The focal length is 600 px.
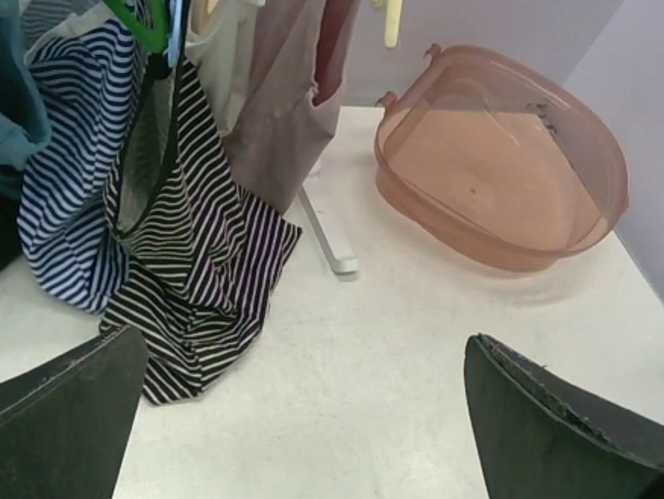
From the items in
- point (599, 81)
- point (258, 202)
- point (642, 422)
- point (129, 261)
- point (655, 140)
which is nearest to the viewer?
point (642, 422)

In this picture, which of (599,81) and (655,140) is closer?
(655,140)

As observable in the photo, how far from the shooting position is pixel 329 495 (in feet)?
1.938

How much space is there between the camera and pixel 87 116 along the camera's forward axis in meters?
0.540

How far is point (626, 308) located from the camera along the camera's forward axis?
0.890 m

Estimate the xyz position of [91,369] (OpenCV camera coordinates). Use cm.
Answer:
(-4.8, 2.4, 11.6)

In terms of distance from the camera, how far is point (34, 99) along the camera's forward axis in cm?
45.0

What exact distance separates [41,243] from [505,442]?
562mm

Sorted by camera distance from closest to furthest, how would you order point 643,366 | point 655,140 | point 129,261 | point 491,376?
1. point 491,376
2. point 129,261
3. point 643,366
4. point 655,140

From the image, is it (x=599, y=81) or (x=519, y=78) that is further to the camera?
(x=599, y=81)

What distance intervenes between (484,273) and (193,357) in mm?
437

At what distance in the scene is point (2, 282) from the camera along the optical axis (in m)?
0.620

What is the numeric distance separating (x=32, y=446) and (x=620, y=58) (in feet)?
3.790

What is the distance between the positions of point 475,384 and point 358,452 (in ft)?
1.715

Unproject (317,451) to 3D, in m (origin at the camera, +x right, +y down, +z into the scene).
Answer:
(-0.015, 0.212, 0.616)

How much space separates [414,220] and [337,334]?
0.194 m

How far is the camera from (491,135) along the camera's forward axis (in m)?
1.040

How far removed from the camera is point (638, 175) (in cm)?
102.2

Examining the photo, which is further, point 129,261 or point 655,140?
point 655,140

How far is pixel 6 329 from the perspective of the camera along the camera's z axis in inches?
23.31

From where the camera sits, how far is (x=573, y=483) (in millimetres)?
83

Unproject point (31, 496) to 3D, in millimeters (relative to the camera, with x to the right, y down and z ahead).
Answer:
(-48, 40, 92)

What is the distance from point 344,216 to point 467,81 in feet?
1.225
